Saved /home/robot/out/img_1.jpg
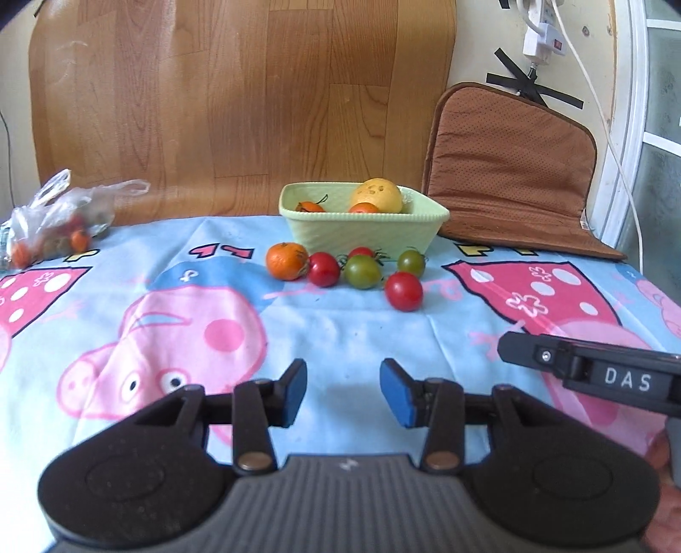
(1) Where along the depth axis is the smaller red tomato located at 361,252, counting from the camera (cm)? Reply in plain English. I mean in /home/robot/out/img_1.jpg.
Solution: 28.7 cm or so.
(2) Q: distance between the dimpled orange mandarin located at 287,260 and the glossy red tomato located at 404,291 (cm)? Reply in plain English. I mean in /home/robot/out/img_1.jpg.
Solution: Straight line: 9.9 cm.
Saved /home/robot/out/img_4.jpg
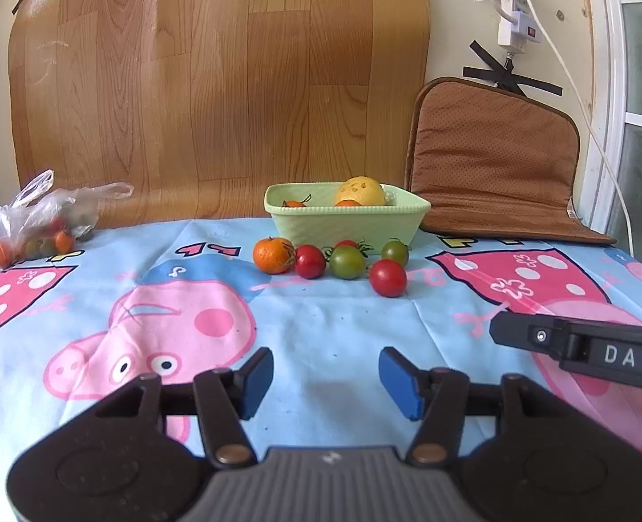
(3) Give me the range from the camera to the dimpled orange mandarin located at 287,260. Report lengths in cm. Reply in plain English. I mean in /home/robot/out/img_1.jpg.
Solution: Close to 26.0 cm.
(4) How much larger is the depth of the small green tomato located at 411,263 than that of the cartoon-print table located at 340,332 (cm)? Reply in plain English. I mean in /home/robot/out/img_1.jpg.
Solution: by 5.8 cm
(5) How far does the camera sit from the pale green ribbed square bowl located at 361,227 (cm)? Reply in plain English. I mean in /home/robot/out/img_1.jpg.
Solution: Estimated at 28.4 cm.
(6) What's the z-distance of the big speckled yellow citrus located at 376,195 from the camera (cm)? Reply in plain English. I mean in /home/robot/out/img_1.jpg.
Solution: Approximately 37.3 cm.
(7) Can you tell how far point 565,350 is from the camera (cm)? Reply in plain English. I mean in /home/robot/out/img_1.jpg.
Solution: I'd estimate 11.6 cm.
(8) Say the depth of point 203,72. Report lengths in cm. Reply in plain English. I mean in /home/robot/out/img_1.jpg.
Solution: Estimated at 34.2 cm.
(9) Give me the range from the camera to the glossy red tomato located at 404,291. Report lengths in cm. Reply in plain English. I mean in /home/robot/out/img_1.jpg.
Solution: Somewhere near 23.5 cm.
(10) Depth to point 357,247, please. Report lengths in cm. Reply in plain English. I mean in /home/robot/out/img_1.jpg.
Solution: About 30.1 cm from the camera.
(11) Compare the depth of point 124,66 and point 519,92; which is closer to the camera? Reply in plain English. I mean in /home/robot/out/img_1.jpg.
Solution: I'd say point 124,66.
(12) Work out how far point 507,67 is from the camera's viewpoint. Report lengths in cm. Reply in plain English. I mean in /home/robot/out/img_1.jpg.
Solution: Somewhere near 37.7 cm.
